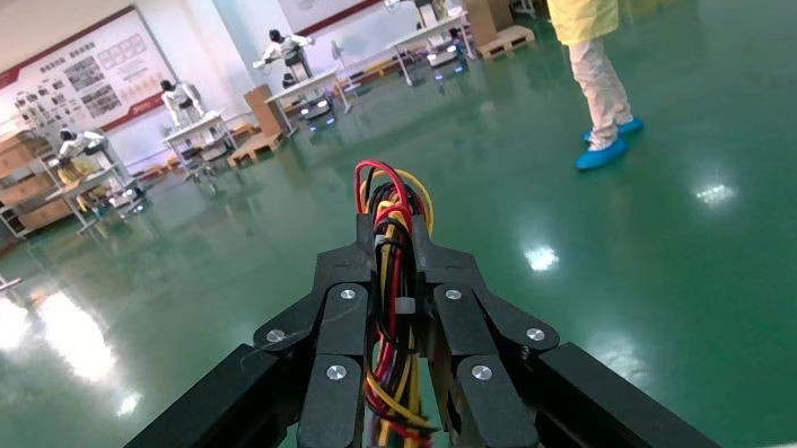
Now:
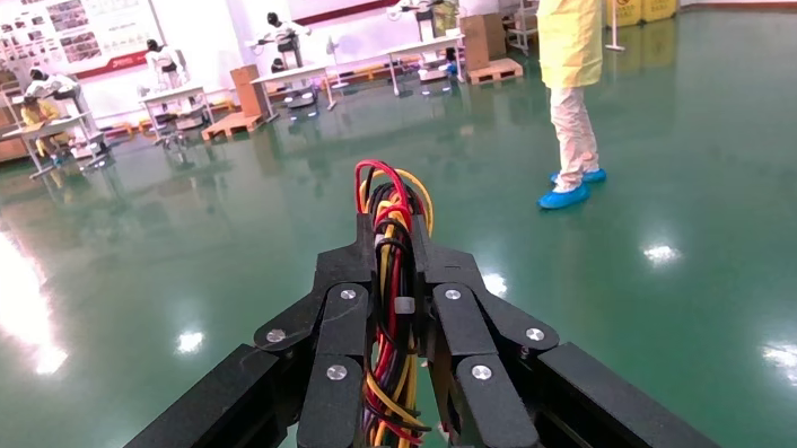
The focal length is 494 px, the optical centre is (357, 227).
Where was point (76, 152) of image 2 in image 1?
[114, 202]
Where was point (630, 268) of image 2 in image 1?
[685, 214]
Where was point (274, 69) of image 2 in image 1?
[286, 84]
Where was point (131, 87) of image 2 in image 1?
[154, 129]
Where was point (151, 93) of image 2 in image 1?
[173, 131]
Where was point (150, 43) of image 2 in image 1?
[164, 84]
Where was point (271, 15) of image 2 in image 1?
[273, 32]
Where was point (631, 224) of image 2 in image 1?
[679, 169]
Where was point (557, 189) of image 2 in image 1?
[592, 147]
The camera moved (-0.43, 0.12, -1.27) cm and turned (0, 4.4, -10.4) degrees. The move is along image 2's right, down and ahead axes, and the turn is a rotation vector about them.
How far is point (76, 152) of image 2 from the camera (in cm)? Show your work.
Match in image 1: (114, 202)
Lens distortion: small
Without the rotation = (114, 202) rotated by (0, -4.4, 10.4) degrees = (74, 152)
Parallax in x = 74 − 76 = -2 px, too small to triangulate
Depth ≈ 747.0 cm
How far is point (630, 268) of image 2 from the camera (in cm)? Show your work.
Match in image 1: (685, 214)
Lens distortion: small
Without the rotation = (685, 214) rotated by (0, -4.4, 10.4) degrees = (630, 268)
Parallax in x = 630 − 630 = 0 px, too small to triangulate
Depth ≈ 218.6 cm
